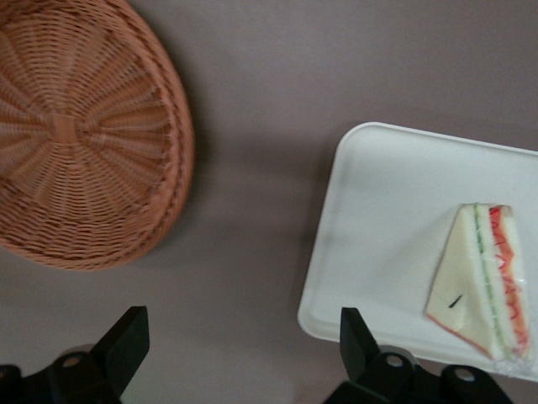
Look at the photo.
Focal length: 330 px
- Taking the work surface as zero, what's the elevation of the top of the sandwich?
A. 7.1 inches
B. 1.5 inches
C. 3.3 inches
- C
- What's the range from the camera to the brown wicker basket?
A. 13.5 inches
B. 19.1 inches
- A
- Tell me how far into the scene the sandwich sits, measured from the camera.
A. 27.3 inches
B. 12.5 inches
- B
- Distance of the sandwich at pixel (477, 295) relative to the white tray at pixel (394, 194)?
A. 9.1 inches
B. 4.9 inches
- B
